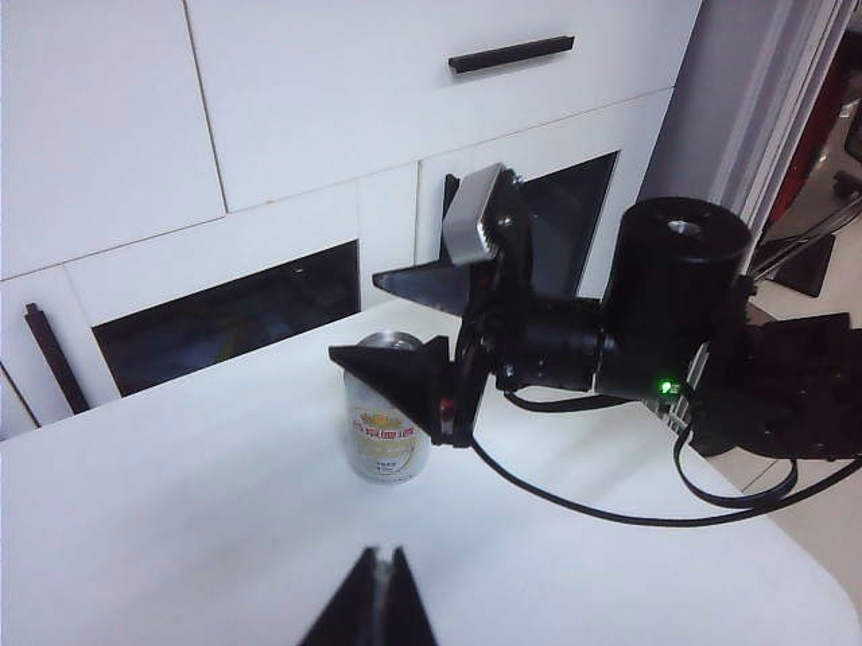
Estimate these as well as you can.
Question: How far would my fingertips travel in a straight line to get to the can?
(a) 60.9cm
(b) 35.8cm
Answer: b

